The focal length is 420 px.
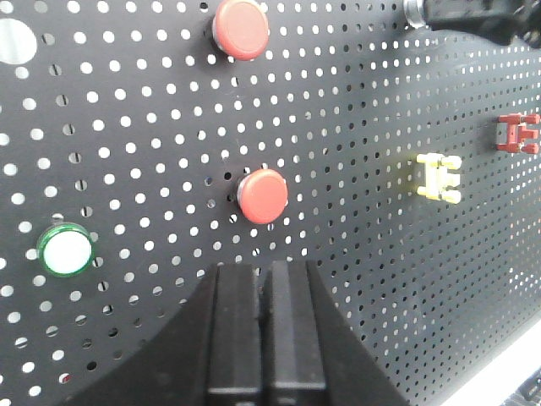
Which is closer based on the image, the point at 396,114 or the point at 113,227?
the point at 113,227

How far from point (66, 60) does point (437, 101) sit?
0.344m

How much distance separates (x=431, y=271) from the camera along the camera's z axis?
18.02 inches

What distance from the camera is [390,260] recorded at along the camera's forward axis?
41.4 centimetres

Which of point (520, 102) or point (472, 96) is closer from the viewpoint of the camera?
point (472, 96)

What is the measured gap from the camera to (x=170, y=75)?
0.263 m

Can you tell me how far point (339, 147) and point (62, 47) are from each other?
0.222 meters

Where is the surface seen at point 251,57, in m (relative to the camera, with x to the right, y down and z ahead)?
(-0.007, -0.082, 0.269)

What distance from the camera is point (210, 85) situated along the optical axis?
279 mm

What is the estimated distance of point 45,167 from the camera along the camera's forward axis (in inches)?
9.06

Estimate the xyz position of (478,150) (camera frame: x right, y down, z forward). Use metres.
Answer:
(0.247, -0.039, 0.479)

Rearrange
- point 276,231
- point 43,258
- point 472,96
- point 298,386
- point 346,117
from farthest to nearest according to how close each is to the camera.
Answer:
point 472,96, point 346,117, point 276,231, point 43,258, point 298,386

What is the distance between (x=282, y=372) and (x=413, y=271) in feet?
1.320

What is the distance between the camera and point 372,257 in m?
0.397

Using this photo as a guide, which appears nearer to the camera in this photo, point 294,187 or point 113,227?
point 113,227

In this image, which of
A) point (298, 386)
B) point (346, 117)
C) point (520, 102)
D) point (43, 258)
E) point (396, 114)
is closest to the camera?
point (298, 386)

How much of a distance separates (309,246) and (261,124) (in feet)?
0.369

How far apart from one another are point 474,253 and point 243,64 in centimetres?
38.0

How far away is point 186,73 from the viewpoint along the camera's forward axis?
26.8cm

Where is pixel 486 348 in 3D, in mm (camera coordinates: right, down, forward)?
(296, 218, 556)

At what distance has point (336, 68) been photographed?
0.341 metres

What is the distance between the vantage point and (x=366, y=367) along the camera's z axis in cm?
7.3

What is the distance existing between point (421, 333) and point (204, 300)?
1.436 ft
